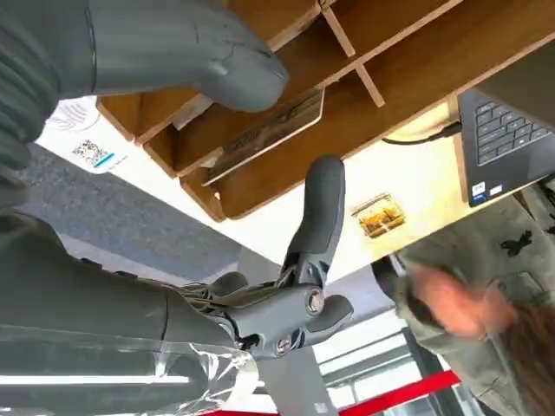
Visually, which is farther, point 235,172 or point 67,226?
point 67,226

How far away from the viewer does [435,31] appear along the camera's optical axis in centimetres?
17.4

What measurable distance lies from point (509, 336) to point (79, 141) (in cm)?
72.2

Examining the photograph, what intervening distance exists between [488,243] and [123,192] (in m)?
1.246

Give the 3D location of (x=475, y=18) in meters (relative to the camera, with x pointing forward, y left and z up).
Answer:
(0.164, -0.088, 0.084)

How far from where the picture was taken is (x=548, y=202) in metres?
0.731

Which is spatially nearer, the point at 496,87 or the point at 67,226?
the point at 496,87

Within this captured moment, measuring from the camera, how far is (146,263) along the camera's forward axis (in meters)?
1.901

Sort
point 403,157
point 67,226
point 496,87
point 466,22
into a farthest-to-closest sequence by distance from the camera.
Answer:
1. point 67,226
2. point 403,157
3. point 496,87
4. point 466,22

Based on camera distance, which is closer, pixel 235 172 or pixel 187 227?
pixel 235 172

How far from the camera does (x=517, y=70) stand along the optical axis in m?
0.239

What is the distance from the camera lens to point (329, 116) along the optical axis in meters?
0.190

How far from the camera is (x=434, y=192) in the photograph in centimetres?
49.7

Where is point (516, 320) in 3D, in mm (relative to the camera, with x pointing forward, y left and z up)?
(647, -422, -199)

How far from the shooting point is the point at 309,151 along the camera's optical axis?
18.8 centimetres

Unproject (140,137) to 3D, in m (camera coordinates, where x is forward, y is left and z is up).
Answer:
(0.173, 0.063, 0.032)

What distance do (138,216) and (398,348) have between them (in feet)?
10.411

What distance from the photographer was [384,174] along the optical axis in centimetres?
43.7

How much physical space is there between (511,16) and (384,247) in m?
0.463

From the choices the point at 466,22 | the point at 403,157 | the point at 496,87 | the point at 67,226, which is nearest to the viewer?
the point at 466,22

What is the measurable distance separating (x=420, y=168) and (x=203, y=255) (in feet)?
5.330

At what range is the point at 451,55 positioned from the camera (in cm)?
16.5
